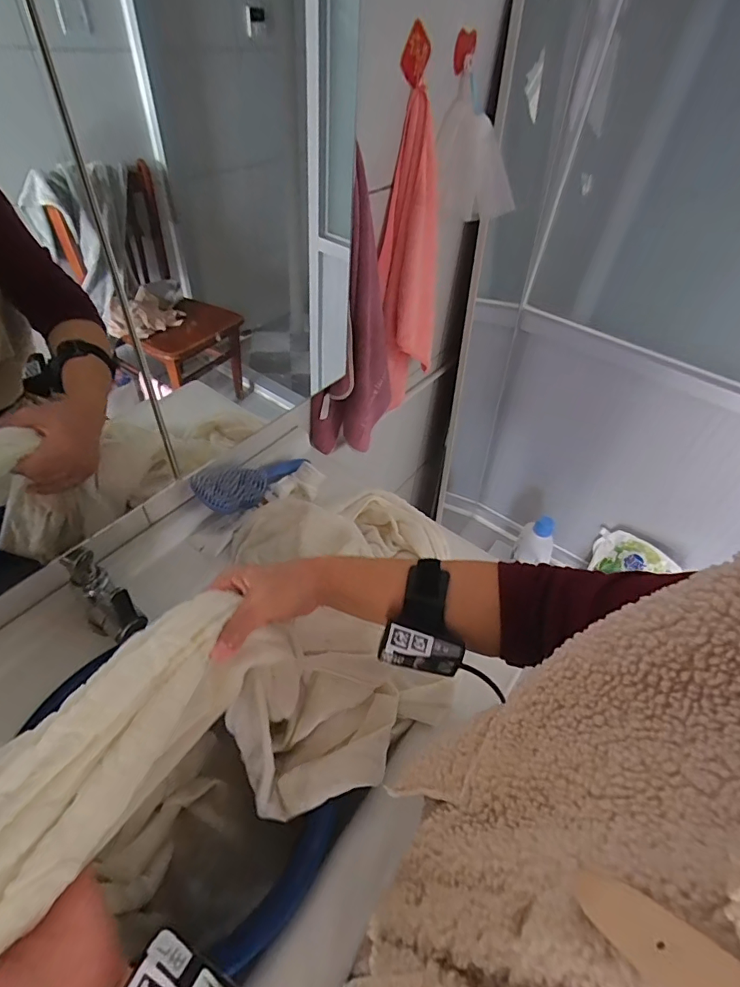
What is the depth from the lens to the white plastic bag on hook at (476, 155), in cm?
77.7
